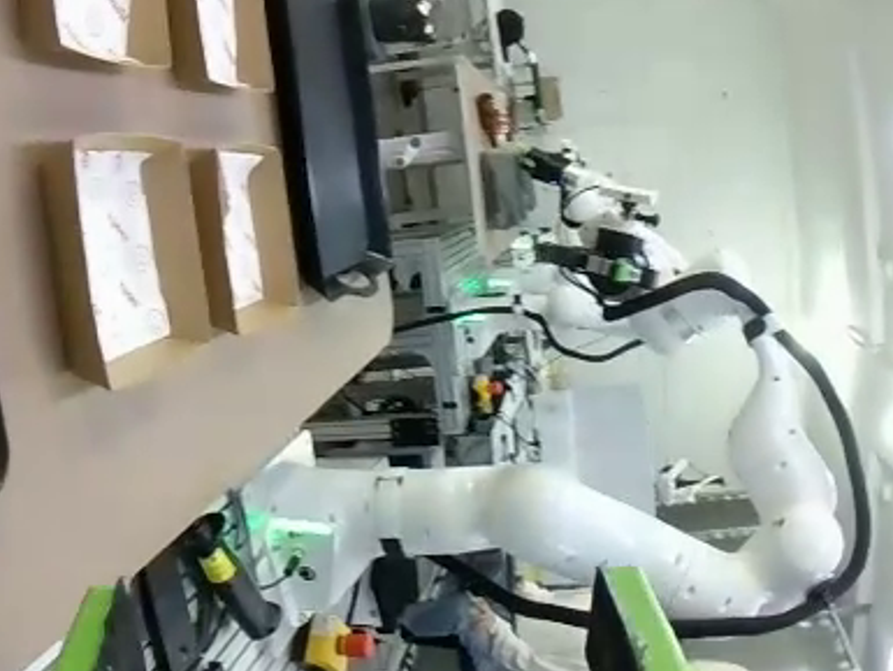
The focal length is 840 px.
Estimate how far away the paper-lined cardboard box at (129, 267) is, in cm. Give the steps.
Real span ≈ 15.6 cm
Edge pixels: (111, 136), (145, 379)
Apparent span = √((145 - 111)² + (379 - 136)²) = 245 px
Depth = focal length · real span / apparent span = 840 · 15.6 / 245 = 53.5 cm
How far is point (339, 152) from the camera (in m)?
0.972
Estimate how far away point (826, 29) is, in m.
3.625
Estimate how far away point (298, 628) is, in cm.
110.2
